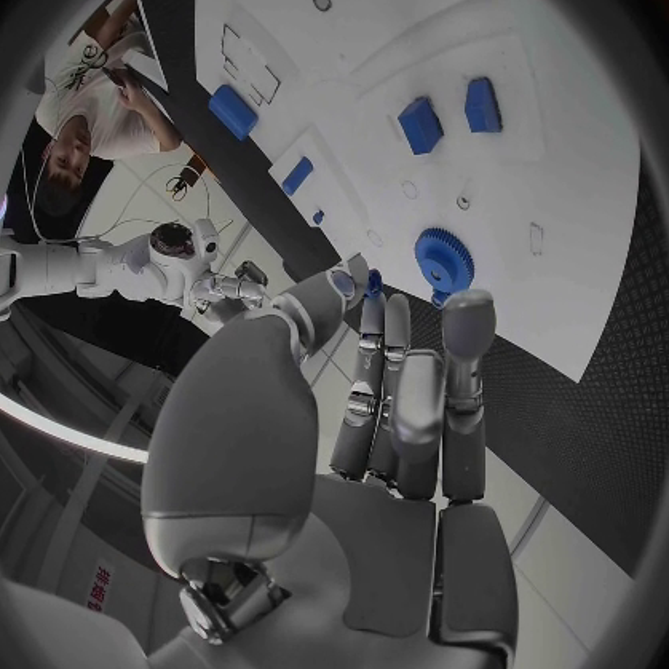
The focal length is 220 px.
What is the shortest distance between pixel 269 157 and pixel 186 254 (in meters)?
0.171

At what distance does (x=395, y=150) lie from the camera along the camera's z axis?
0.139 m

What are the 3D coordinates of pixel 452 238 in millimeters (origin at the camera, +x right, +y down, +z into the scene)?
(101, -66, 166)

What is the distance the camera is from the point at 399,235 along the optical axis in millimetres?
229

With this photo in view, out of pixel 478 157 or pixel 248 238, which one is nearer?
pixel 478 157

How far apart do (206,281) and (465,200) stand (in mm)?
300

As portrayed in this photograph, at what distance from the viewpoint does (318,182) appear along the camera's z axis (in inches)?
9.26

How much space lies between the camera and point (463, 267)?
168mm

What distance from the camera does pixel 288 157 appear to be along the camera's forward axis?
231mm

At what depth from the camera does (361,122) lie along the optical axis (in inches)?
5.37

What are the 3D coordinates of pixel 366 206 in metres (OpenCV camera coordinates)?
(0.037, -0.116, 0.231)

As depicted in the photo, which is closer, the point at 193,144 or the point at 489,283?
the point at 489,283

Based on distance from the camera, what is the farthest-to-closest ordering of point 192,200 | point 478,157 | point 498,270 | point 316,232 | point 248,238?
point 248,238, point 192,200, point 316,232, point 498,270, point 478,157

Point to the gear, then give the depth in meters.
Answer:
(446, 261), 0.176 meters

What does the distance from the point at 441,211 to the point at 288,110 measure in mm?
170

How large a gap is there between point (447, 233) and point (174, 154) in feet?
4.896

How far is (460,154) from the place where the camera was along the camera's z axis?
0.102m

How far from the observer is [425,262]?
7.63 inches
